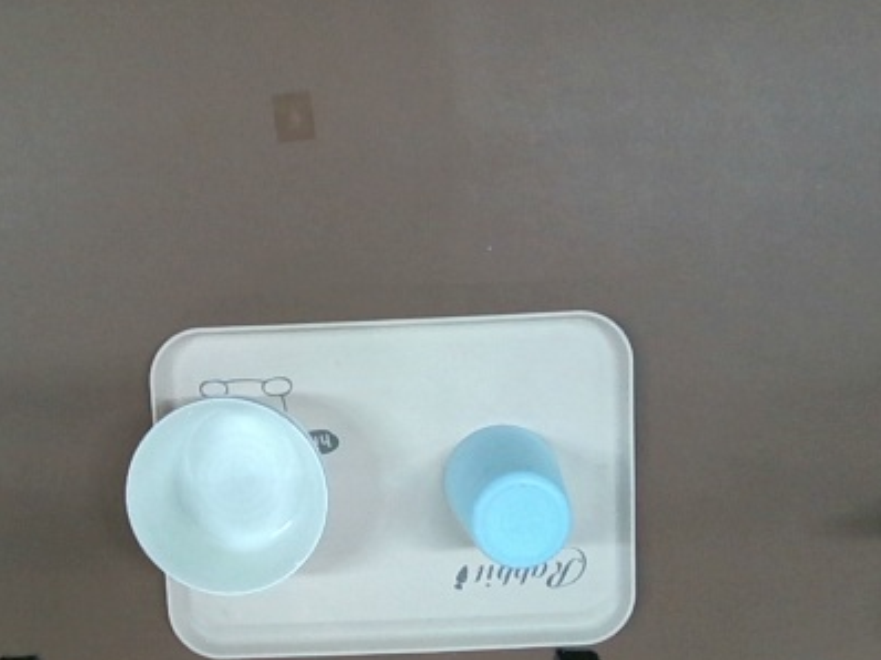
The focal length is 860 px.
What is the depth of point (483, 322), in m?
0.546
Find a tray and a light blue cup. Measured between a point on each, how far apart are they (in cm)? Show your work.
Tray: at (386, 395), depth: about 55.3 cm
Light blue cup: at (505, 488), depth: about 47.3 cm
Offset in the image plane: about 7.8 cm
Depth offset = 55.3 - 47.3 = 8.0 cm
Total distance = sqrt(offset in the image plane^2 + depth offset^2) = sqrt(7.8^2 + 8.0^2) = 11.2 cm
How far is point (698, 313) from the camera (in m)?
0.544
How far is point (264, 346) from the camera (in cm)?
55.1
